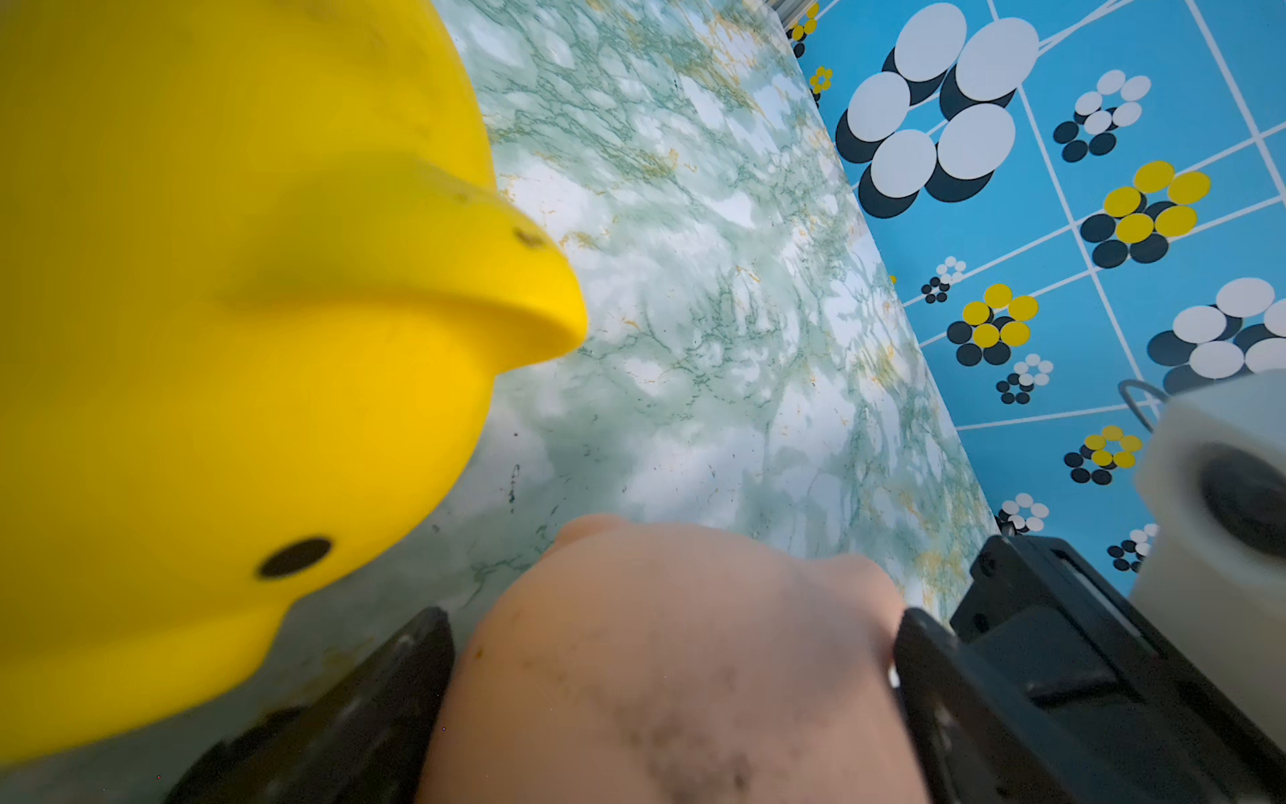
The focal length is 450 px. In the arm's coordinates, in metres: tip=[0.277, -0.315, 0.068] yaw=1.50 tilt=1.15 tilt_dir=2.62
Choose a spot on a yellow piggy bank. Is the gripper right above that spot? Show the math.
Yellow piggy bank: at (278, 289)
Going straight down, the gripper lands at: (664, 633)
Error right in the image ≈ -0.078 m
Error up in the image ≈ 0.033 m
Image right, in the arm's axes = (cos(yaw), sin(yaw)) = (cos(1.50), sin(1.50)) = (0.071, 0.997)
Image up, in the arm's axes = (-sin(yaw), cos(yaw)) = (-0.997, 0.071)
Move = error right · image right + error up · image up = -0.078 · (0.071, 0.997) + 0.033 · (-0.997, 0.071) = (-0.038, -0.075) m
Goal = tip + move = (0.277, -0.315) + (-0.038, -0.075) = (0.239, -0.390) m
Distance to move = √((-0.038)² + (-0.075)²) = 0.084 m
Lined up (within 0.02 m)? 0.084 ≥ 0.02, so no
